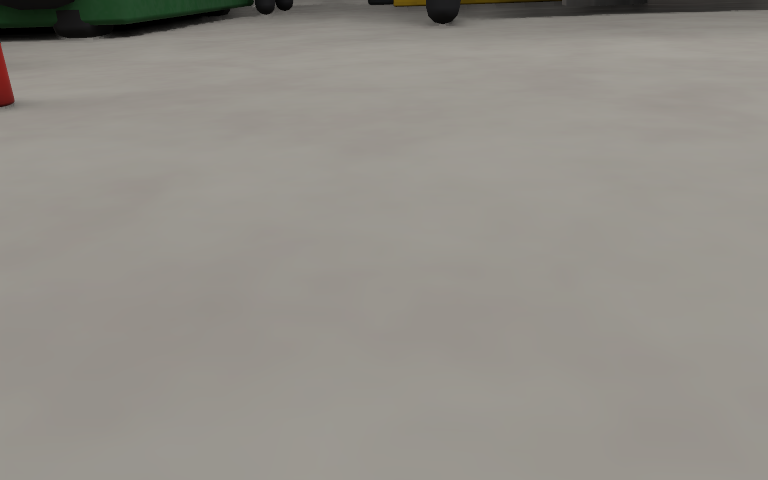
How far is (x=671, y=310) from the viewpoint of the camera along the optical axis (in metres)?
0.30

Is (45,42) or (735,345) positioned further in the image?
(45,42)

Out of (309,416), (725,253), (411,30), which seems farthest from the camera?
(411,30)

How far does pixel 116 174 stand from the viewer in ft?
1.84

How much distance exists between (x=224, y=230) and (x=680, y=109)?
21.66 inches

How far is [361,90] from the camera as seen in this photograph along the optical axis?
3.058 ft

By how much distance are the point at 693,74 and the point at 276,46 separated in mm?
1008

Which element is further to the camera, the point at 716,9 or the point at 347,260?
the point at 716,9

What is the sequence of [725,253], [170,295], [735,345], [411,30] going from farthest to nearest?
[411,30]
[725,253]
[170,295]
[735,345]

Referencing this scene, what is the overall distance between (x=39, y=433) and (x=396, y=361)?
137 mm

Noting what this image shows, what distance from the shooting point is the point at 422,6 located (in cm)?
341.6

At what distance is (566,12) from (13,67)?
190.7 centimetres

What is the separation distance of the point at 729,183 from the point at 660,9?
2.26 m

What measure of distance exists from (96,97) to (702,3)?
2.58 metres

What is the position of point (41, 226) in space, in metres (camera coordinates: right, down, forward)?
(-0.235, -0.009, 0.444)

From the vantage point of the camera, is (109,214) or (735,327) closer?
(735,327)

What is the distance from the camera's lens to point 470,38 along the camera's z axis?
5.316 feet

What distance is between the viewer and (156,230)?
0.43 metres

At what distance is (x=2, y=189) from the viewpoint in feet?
1.74

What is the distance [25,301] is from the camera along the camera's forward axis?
0.34 m

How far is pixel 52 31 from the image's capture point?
2559 millimetres

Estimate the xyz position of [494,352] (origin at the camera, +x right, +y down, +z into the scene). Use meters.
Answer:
(0.047, 0.048, 0.276)

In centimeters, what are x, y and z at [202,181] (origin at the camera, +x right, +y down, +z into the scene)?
(-14.9, -4.8, 53.1)
